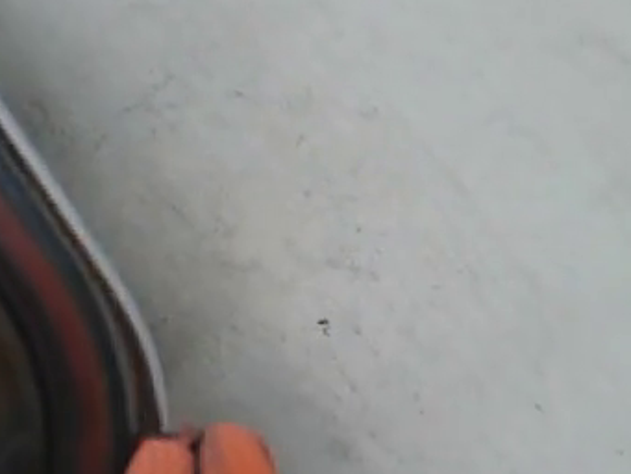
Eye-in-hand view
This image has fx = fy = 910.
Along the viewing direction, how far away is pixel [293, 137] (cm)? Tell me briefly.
Approximately 20.4 cm.
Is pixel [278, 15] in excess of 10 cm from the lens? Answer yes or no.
yes
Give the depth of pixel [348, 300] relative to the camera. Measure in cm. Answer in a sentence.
The depth is 20.3 cm.
